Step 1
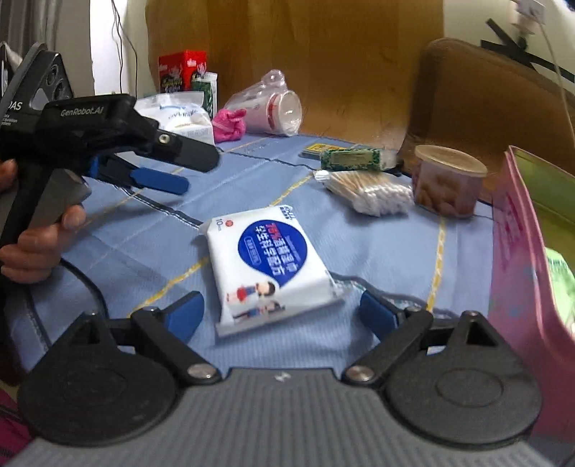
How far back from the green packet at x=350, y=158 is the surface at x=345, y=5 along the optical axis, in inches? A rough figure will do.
4
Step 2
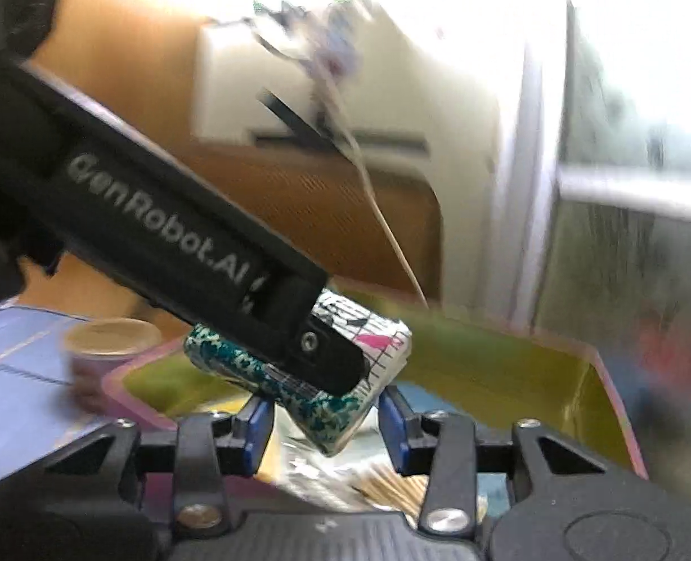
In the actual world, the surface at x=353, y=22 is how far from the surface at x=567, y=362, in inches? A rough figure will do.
19
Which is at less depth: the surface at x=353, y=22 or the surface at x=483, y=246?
surface at x=353, y=22
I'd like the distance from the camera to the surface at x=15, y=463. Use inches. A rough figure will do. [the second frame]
8
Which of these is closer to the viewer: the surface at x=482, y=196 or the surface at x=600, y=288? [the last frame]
surface at x=600, y=288
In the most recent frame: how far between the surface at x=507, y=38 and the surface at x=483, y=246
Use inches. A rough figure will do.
13
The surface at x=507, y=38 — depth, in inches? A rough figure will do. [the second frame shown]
20
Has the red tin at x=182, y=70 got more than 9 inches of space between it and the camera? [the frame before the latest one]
Yes
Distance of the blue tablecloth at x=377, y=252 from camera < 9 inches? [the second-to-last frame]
Yes
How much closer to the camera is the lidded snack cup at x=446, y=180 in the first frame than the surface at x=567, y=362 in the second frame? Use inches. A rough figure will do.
7
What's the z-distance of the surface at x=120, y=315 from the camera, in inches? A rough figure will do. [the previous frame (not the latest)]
5
